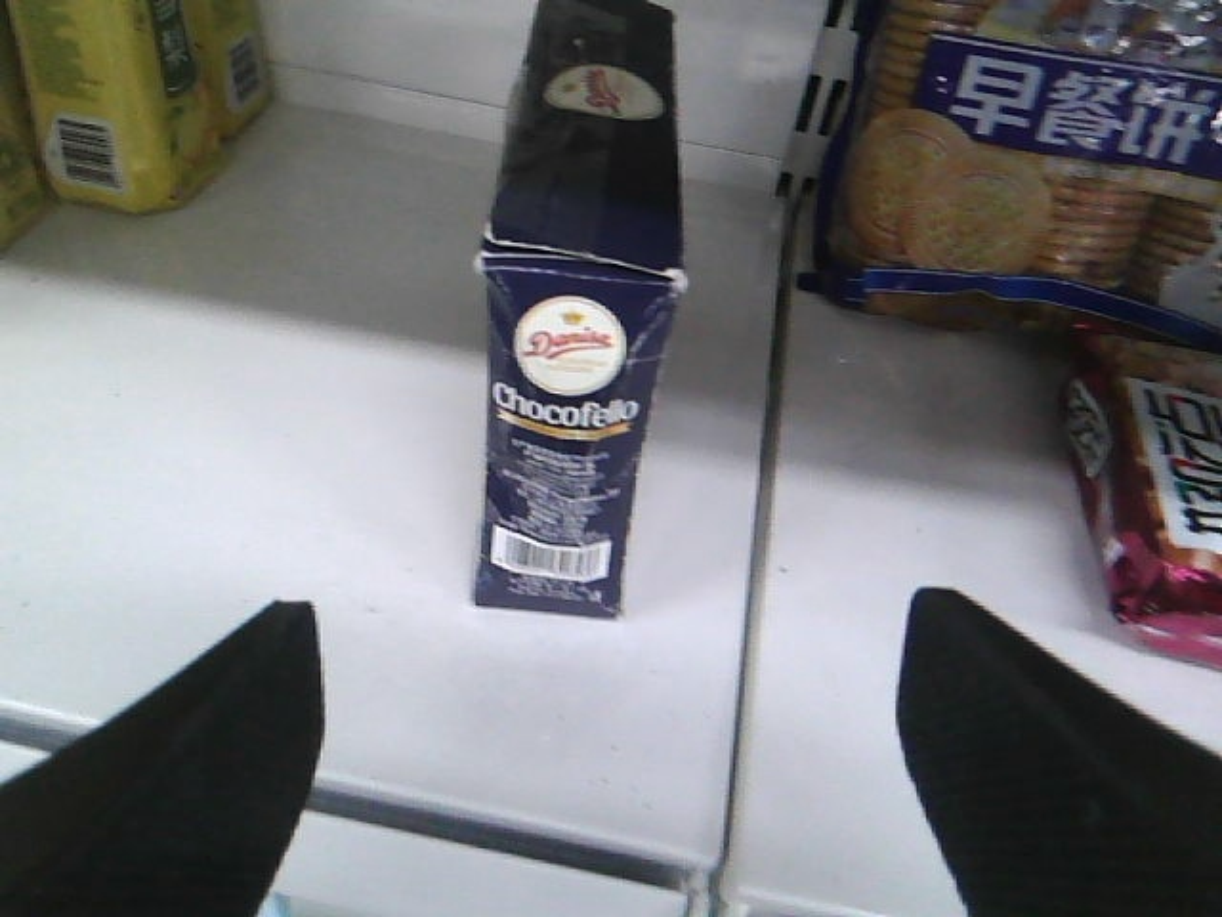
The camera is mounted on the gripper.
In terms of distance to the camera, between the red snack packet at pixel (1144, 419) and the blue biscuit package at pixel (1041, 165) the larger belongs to the blue biscuit package.
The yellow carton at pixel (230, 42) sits 42.9 cm from the camera.
